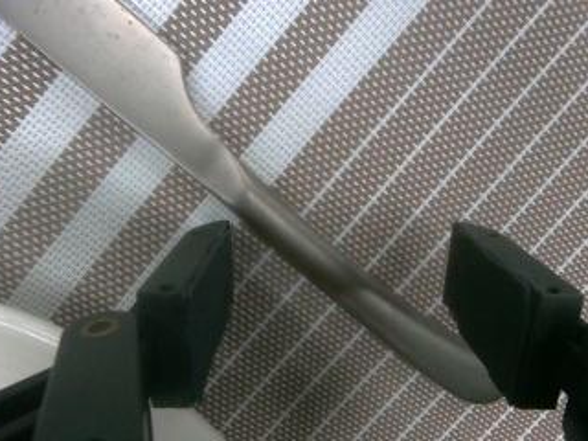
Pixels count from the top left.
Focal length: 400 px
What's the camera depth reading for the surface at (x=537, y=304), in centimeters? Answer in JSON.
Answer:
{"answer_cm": 6.7}
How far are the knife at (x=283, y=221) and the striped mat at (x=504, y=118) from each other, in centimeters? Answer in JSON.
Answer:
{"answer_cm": 6.9}
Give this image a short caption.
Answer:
Metal knife between dark gripper fingers
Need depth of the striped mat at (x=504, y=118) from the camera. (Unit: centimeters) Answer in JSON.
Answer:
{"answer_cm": 11.1}
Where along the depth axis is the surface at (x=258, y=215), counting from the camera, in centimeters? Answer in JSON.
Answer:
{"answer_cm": 10.7}
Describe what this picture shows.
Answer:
A silver-coloured metal knife lies diagonally on a brown and white striped woven surface, with two dark gripper fingers on either side of its handle and part of a white object at the lower left.
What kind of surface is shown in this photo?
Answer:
It is a woven mat with brown and white stripes.
